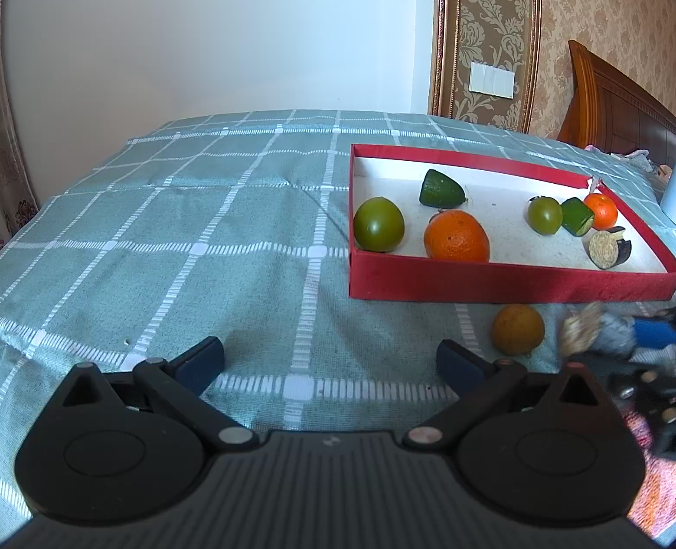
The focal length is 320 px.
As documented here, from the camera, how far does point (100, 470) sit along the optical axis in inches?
1.53

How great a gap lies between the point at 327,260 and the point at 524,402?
0.511 feet

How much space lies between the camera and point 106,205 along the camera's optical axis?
276 mm

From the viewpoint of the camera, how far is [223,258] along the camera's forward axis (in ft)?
0.704

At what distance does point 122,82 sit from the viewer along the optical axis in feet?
1.957

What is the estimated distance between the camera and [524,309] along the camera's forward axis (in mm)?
149

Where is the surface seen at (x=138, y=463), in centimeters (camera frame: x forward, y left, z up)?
(4.4, 3.7, -3.6)

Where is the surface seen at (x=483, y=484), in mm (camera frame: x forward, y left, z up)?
(43, -25, -36)

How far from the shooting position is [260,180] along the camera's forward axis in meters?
0.315

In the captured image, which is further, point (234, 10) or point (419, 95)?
point (419, 95)

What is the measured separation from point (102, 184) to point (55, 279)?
195mm

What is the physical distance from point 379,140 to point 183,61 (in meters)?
0.599

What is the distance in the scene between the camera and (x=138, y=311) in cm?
17.1

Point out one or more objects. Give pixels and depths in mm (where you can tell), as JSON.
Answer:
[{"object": "wooden headboard", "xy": [617, 107]}, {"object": "yellow-brown fruit", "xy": [518, 329], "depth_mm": 144}, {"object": "red box", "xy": [504, 285], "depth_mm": 172}]

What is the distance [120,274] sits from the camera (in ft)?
0.641

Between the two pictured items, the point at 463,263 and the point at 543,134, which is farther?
the point at 543,134

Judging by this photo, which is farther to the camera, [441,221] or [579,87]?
[579,87]

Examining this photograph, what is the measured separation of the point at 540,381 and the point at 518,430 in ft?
0.124
